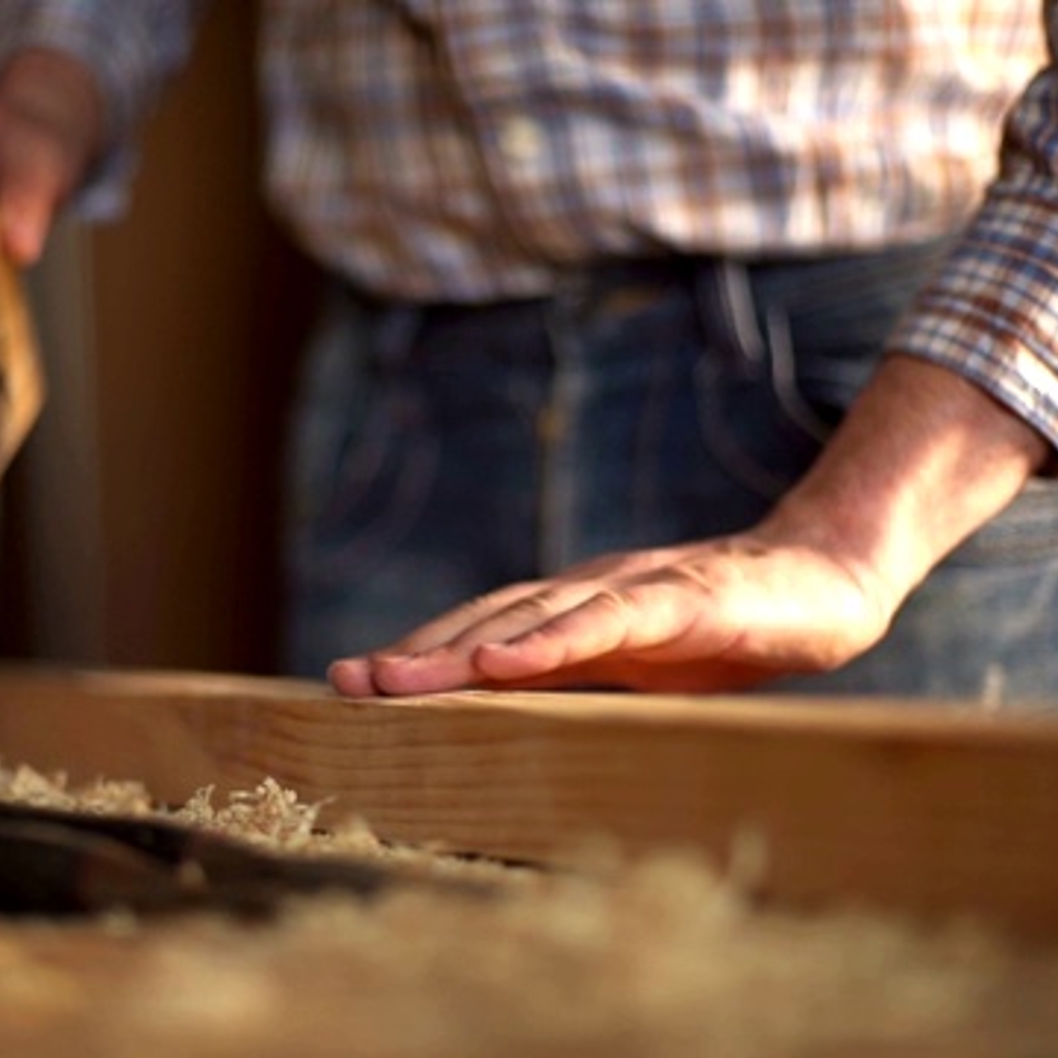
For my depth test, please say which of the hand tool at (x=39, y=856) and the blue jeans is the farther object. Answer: The blue jeans.
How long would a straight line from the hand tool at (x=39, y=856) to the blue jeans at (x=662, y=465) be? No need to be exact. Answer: 2 feet.
